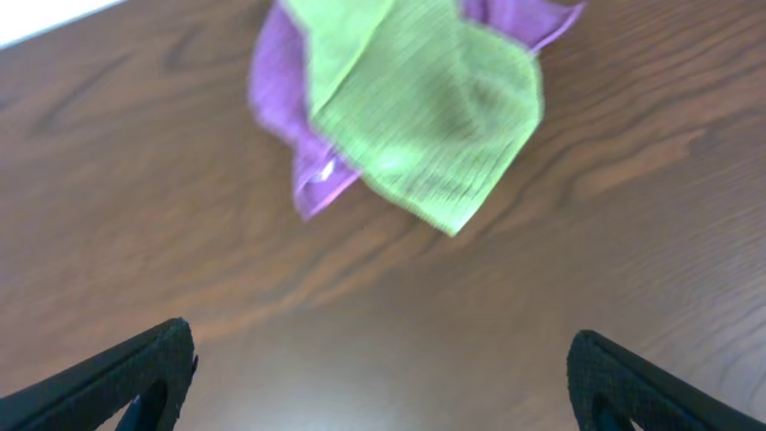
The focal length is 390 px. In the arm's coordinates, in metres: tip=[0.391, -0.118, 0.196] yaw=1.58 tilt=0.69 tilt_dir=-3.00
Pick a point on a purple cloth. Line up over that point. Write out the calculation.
Purple cloth: pixel (533, 22)
Spot straight below the gripper: (409, 328)
Error right in the image ≈ 0.103 m
Error up in the image ≈ 0.241 m
Image right, in the arm's axes = (cos(yaw), sin(yaw)) = (cos(1.58), sin(1.58)) = (-0.009, 1.000)
Image up, in the arm's axes = (-sin(yaw), cos(yaw)) = (-1.000, -0.009)
Move = error right × image right + error up × image up = 0.103 × (-0.009, 1.000) + 0.241 × (-1.000, -0.009) = (-0.242, 0.101) m
New position = tip + move = (0.391, -0.118) + (-0.242, 0.101) = (0.149, -0.017) m
Length of the move = √((-0.242)² + 0.101²) = 0.262 m
Lined up before the move (within 0.02 m)? 0.262 ≥ 0.02, so no
